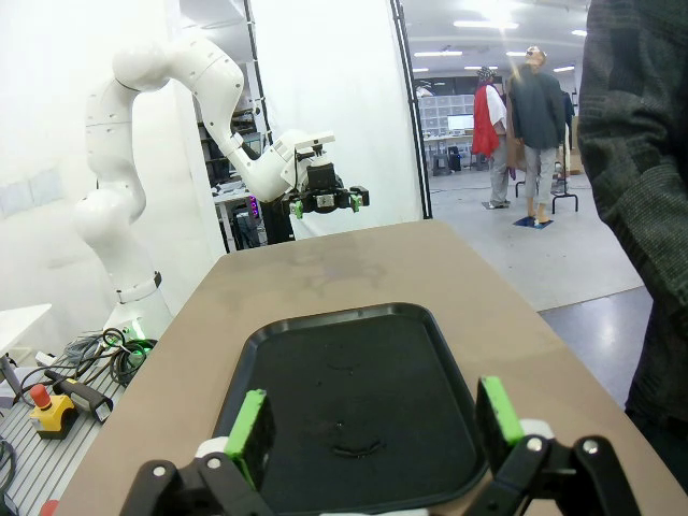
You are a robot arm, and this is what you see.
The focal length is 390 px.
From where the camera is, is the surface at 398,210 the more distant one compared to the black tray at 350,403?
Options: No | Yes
Yes
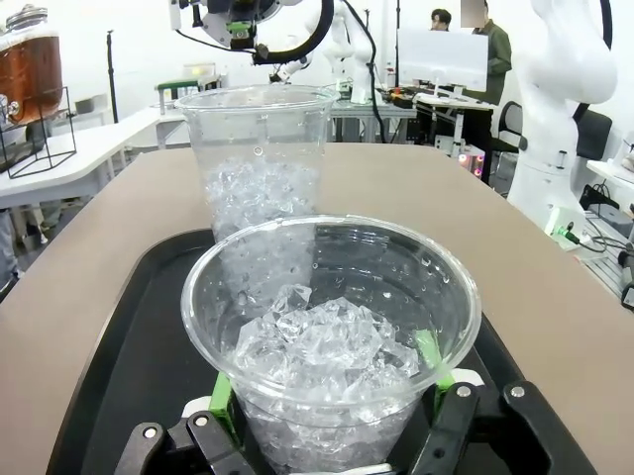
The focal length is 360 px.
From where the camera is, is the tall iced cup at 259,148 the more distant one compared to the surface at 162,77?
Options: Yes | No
No
